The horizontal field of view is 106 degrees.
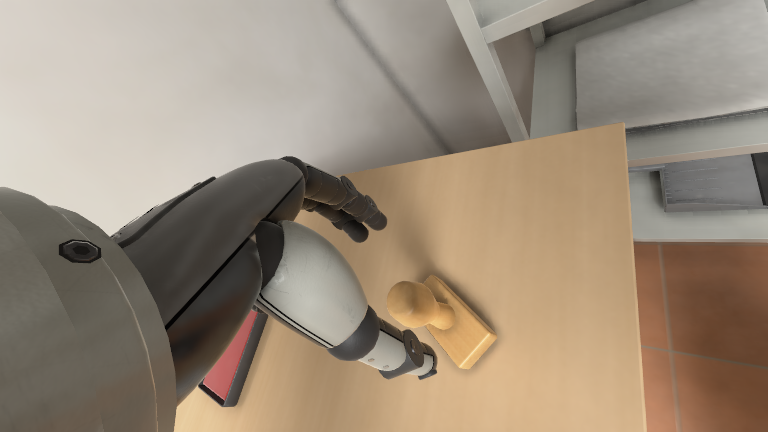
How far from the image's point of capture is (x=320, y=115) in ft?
2.558

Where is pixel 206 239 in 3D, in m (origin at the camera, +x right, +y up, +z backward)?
(-0.036, -0.005, -0.060)

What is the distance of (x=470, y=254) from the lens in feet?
0.789

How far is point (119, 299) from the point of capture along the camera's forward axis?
0.038 m

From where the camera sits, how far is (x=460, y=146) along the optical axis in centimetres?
131.1

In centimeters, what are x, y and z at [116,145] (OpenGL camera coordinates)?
(-41.6, 11.0, -45.7)

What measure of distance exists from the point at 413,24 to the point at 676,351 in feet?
3.714

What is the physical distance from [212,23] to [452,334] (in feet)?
2.314

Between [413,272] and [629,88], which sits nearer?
[413,272]

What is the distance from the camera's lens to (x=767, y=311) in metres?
0.705

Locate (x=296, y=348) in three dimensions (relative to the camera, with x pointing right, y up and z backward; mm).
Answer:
(-93, -140, -311)

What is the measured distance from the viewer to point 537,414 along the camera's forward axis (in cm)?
17.3

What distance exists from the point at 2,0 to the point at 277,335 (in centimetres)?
55.4

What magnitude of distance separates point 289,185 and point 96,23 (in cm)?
60.5

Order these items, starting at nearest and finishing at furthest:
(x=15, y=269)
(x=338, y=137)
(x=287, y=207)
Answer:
(x=15, y=269) < (x=287, y=207) < (x=338, y=137)

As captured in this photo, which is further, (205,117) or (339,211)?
(205,117)

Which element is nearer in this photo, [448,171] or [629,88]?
[448,171]

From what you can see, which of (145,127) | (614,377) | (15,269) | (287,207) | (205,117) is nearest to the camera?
(15,269)

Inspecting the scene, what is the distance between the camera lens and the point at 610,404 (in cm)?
15.8

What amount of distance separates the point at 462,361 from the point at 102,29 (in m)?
0.667

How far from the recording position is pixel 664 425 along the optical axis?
0.724m

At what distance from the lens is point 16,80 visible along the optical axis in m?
0.383

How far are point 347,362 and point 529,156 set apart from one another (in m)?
0.241
